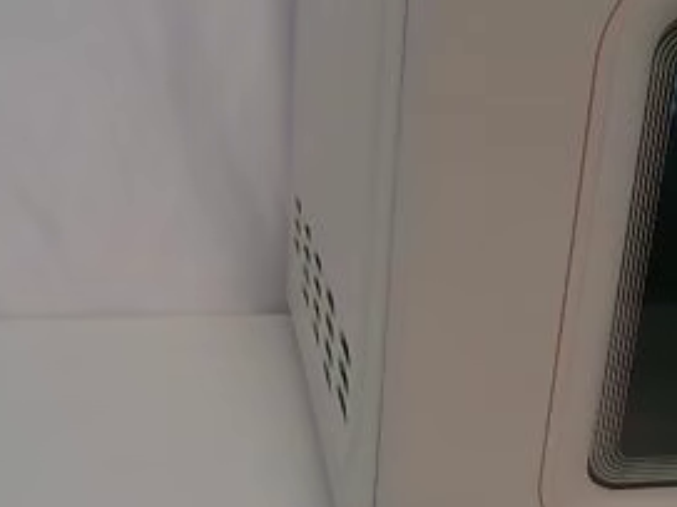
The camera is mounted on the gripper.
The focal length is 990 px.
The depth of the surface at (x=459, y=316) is 0.237 meters.
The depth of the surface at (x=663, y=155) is 0.232 meters.
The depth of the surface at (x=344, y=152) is 0.318 meters.
